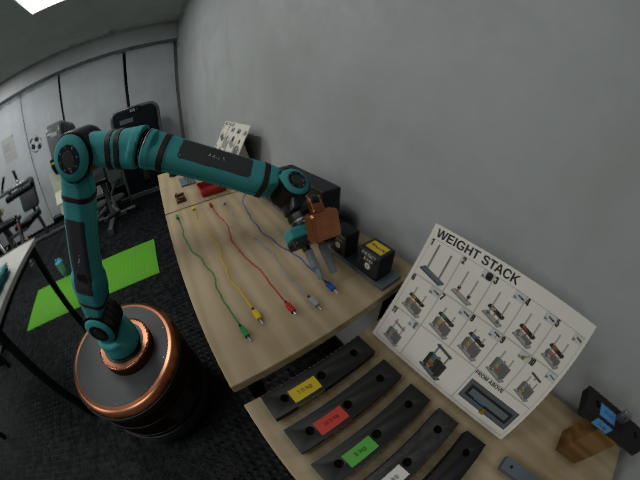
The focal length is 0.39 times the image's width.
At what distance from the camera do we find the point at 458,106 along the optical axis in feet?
1.315

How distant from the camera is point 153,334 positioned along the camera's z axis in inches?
31.83

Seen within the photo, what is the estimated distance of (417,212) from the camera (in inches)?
23.45

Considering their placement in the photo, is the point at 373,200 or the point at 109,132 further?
the point at 373,200

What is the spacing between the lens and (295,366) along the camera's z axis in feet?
3.900

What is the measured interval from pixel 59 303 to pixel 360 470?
2.608 metres

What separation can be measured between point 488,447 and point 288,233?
66.3 cm

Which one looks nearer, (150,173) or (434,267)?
(434,267)

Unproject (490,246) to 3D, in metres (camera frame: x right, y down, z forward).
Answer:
(0.375, 0.014, 0.453)

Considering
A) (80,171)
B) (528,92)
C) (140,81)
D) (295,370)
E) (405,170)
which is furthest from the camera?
(140,81)

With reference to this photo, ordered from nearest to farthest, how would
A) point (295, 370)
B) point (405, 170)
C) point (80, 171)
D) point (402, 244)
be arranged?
point (80, 171), point (405, 170), point (402, 244), point (295, 370)

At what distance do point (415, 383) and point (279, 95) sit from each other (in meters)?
1.091

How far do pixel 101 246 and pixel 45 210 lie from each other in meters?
2.110

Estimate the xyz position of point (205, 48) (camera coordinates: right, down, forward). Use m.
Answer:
(-0.967, -1.617, 1.480)

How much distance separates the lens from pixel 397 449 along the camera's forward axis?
13.09 inches

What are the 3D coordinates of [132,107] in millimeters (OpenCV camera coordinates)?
(-2479, -1752, 2259)

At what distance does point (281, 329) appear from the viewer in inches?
19.22

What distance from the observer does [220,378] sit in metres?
1.091

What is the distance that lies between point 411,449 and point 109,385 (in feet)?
3.336

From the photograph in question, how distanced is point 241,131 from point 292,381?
3.763ft

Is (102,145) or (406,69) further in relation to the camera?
(406,69)

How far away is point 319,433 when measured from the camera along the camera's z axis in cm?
35.2

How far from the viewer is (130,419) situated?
523 mm
